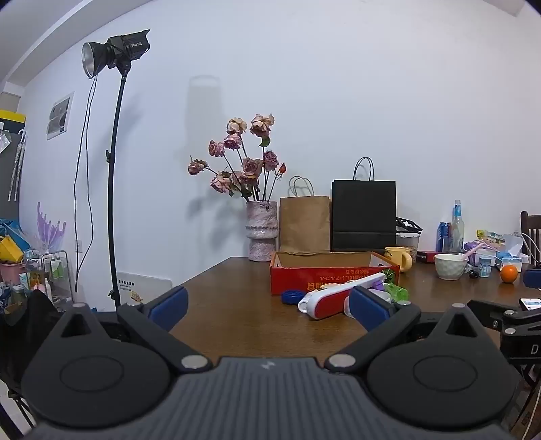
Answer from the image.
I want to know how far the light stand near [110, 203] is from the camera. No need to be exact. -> Somewhere near 88 centimetres.
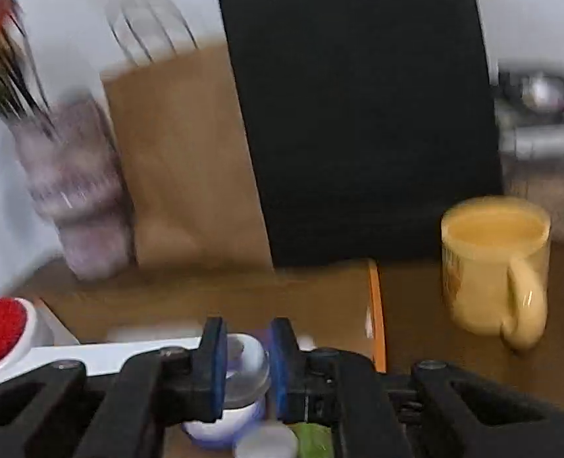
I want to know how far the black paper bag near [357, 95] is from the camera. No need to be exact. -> Somewhere near 45 centimetres.
